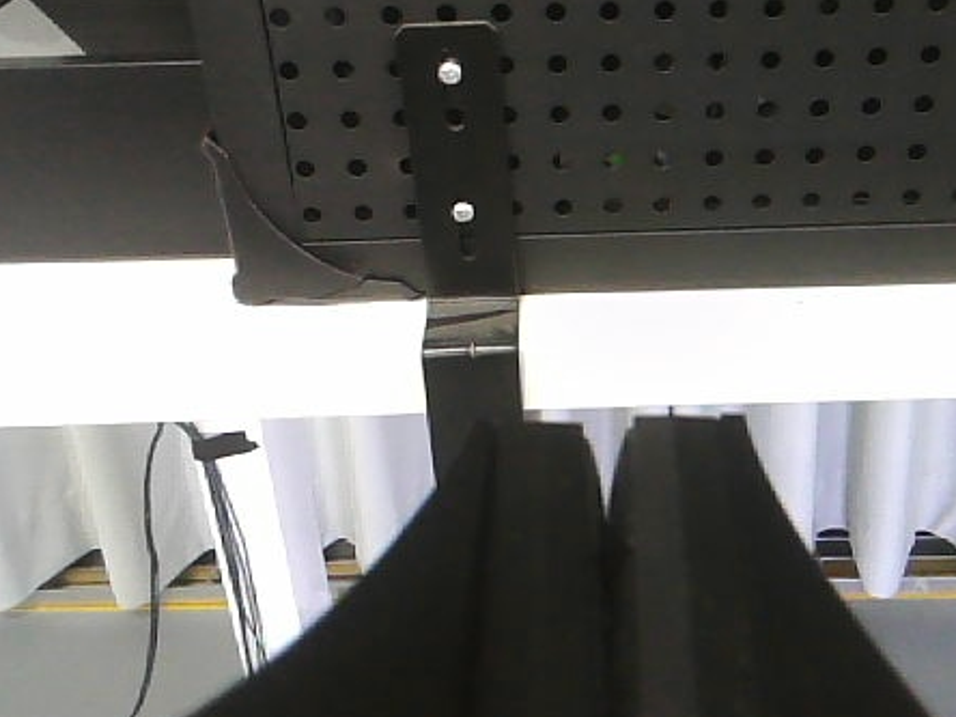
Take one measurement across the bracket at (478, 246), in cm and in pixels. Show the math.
True size ≈ 2.9 cm
Opposite edges: (424, 251), (514, 243)
Size in pixels = √((514 − 424)² + (251 − 243)²) = 90 px
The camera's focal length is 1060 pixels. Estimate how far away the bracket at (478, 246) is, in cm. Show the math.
Distance = focal length × true size ÷ size in pixels = 1060 × 2.9 ÷ 90 = 34.2 cm
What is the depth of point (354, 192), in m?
0.342
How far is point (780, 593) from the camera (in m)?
0.081
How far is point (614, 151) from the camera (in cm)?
34.2
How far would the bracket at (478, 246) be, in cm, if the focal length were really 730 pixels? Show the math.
Distance = focal length × true size ÷ size in pixels = 730 × 2.9 ÷ 90 = 23.5 cm
